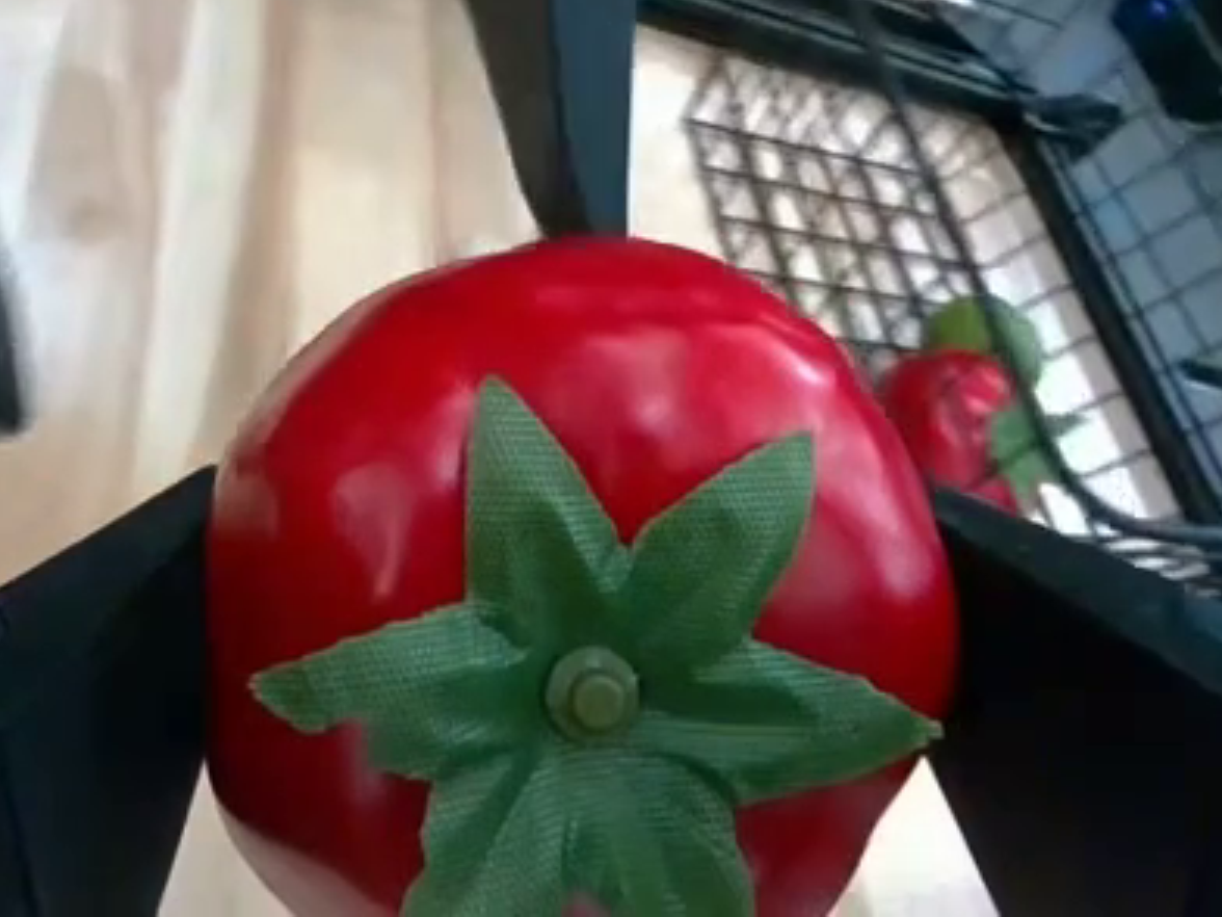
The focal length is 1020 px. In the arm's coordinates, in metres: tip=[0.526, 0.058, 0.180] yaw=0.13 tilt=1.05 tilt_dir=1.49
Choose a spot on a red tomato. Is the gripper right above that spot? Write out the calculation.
Red tomato: at (662, 360)
Where the gripper would land: (581, 523)
Gap right in the image ~ -0.010 m, ignoring height (the point only appears right of the landing spot because of the viewpoint)
Gap up in the image ~ -0.006 m, ignoring height (the point only appears above the landing spot because of the viewpoint)
Image right, in the arm's axes = (cos(yaw), sin(yaw)) = (cos(0.13), sin(0.13)) = (0.992, 0.130)
Image up, in the arm's axes = (-sin(yaw), cos(yaw)) = (-0.130, 0.992)
Move = gap right * image right + gap up * image up = -0.010 * (0.992, 0.130) + (-0.006) * (-0.130, 0.992) = (-0.009, -0.007) m
Target = tip + move = (0.526, 0.058) + (-0.009, -0.007) = (0.517, 0.051) m
Distance to move = sqrt((-0.009)**2 + (-0.007)**2) = 0.011 m
Lined up (within 0.02 m)? 0.011 < 0.02, so yes
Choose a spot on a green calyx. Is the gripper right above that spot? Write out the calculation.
Green calyx: at (587, 703)
Where the gripper would land: (581, 523)
Gap right in the image ~ -0.013 m
Gap up in the image ~ -0.029 m
Image right, in the arm's axes = (cos(yaw), sin(yaw)) = (cos(0.13), sin(0.13)) = (0.992, 0.130)
Image up, in the arm's axes = (-sin(yaw), cos(yaw)) = (-0.130, 0.992)
Move = gap right * image right + gap up * image up = -0.013 * (0.992, 0.130) + (-0.029) * (-0.130, 0.992) = (-0.009, -0.030) m
Target = tip + move = (0.526, 0.058) + (-0.009, -0.030) = (0.517, 0.028) m
Distance to move = sqrt((-0.009)**2 + (-0.030)**2) = 0.031 m
Lined up (within 0.02 m)? 0.031 >= 0.02, so no
